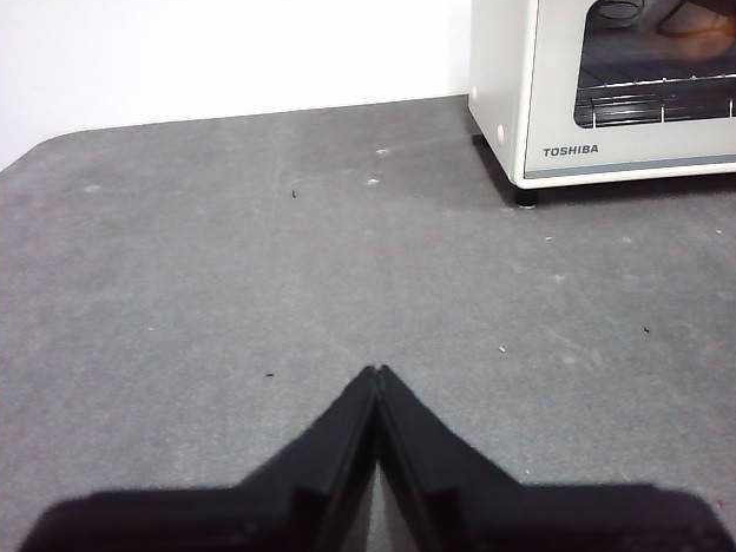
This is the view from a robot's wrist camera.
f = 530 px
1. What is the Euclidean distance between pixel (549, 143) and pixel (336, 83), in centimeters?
39.8
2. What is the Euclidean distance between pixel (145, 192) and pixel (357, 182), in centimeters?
21.2
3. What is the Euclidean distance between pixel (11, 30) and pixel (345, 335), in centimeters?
63.4
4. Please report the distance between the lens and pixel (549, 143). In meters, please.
0.400
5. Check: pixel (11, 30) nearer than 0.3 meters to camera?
No.
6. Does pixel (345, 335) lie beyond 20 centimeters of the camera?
Yes.
